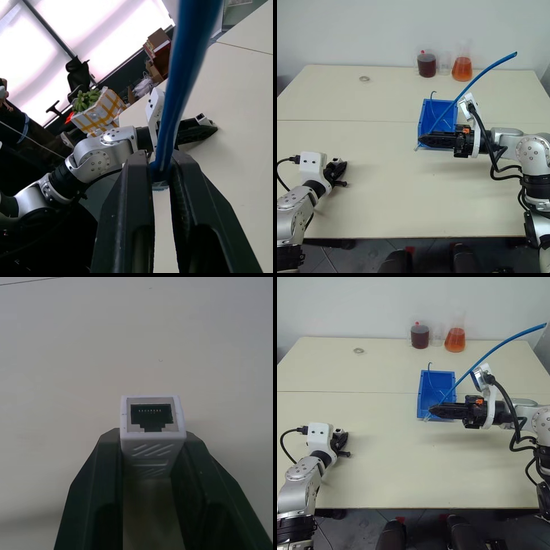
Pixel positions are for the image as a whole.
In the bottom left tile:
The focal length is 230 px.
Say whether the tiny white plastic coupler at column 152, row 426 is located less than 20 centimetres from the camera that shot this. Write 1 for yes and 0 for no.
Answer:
1
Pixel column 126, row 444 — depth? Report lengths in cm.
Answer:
around 7.4 centimetres
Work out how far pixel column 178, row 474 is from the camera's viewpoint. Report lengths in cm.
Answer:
around 7.9 centimetres
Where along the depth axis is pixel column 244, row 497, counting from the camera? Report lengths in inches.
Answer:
around 2.5 inches
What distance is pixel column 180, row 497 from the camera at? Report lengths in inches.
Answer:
around 3.0 inches
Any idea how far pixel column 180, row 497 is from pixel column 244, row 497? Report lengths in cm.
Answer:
around 2.0 centimetres
